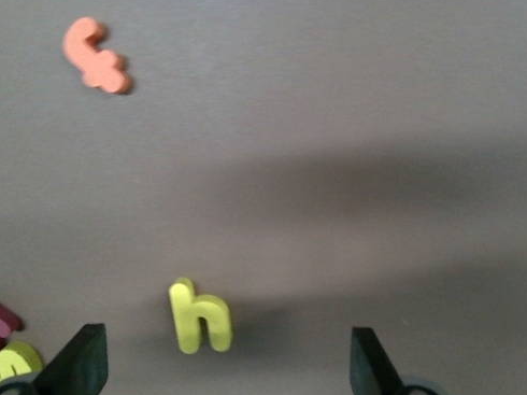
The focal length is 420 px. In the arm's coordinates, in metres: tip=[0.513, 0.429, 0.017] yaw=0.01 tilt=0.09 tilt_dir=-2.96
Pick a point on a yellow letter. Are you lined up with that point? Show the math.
Yellow letter: at (188, 307)
Going straight down, the gripper lands at: (240, 309)
Gap right in the image ≈ -0.021 m
Gap up in the image ≈ 0.004 m
Image right, in the arm's axes = (cos(yaw), sin(yaw)) = (cos(0.01), sin(0.01)) = (1.000, 0.010)
Image up, in the arm's axes = (-sin(yaw), cos(yaw)) = (-0.010, 1.000)
Move = gap right · image right + gap up · image up = -0.021 · (1.000, 0.010) + 0.004 · (-0.010, 1.000) = (-0.021, 0.004) m
New position = tip + move = (0.513, 0.429) + (-0.021, 0.004) = (0.492, 0.433) m
Distance to move = √((-0.021)² + 0.004²) = 0.021 m
Lined up (within 0.02 m)? 0.021 ≥ 0.02, so no
